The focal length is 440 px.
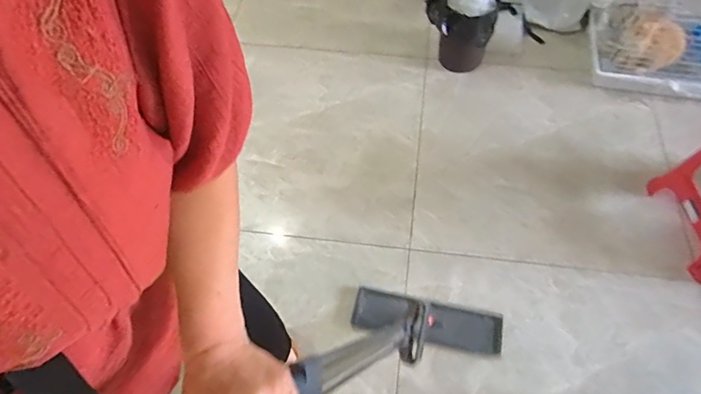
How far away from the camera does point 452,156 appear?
4.525ft

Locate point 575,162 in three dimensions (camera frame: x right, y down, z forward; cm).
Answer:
(69.7, -10.6, 132.9)

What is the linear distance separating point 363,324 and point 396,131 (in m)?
0.646

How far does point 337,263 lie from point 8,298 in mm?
1038

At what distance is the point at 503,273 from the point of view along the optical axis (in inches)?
46.34

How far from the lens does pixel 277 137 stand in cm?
150.5

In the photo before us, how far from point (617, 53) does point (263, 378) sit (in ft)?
5.086

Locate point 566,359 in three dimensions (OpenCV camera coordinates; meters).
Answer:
(0.531, 0.397, 1.051)

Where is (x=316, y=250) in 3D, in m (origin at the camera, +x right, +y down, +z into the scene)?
(-0.094, 0.152, 1.260)

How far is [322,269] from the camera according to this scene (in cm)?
122.6

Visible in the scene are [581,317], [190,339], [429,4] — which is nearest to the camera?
[190,339]

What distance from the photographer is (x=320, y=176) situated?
140.4 cm

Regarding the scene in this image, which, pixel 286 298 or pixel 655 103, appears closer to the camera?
pixel 286 298

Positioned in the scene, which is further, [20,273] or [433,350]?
[433,350]

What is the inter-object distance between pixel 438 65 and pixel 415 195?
55.4cm

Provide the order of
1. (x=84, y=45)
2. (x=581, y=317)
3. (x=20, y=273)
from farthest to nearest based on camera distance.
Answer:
(x=581, y=317), (x=20, y=273), (x=84, y=45)

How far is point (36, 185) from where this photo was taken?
0.646 ft

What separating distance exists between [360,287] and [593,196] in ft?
2.451

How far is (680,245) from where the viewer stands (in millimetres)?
1163

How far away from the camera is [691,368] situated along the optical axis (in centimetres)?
96.8

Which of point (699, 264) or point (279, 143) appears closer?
point (699, 264)

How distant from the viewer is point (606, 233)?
122.9 centimetres

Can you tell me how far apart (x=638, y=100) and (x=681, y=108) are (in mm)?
137
